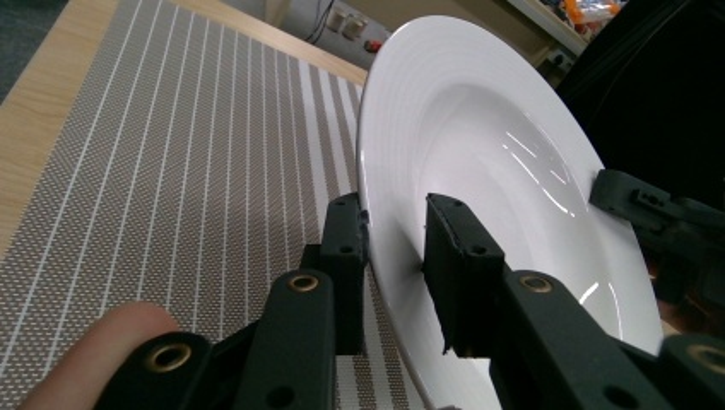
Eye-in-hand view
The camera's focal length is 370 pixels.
Query: The spot at column 720, row 178 or the placemat near column 173, row 171: which one is farther away from the camera?
Result: The spot at column 720, row 178 sits farther back.
Query: How far away from the viewer does the plate near column 503, row 171 sit?
Result: That's 7.7 in.
Query: What is the distance between the camera and the spot at column 337, row 151?
Result: 12.6 in, roughly.
Query: How far does the camera sit from the spot at column 31, row 251?
Result: About 6.2 in from the camera.
Query: From the placemat near column 173, row 171, how far is the plate near column 503, row 171?
Result: ~7.4 in
Query: Is the spot at column 247, row 246 at a shallower depth than the spot at column 602, row 65? Answer yes or no.
Result: yes
Query: What's the distance from my viewpoint to the spot at column 573, row 195?
Result: 8.3 in or so.
Query: How far is the spot at column 664, row 219 from where the picture was taken?
Result: Around 8.4 in.
